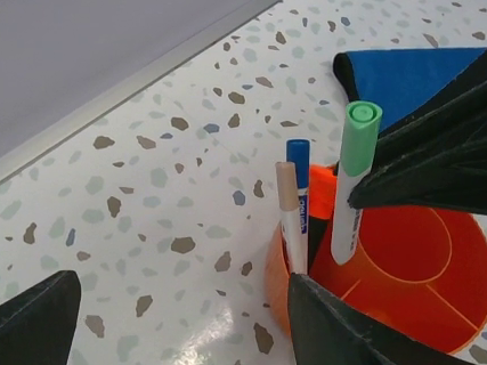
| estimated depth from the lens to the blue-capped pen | 11.3 in |
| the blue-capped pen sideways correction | right: 2.6 in |
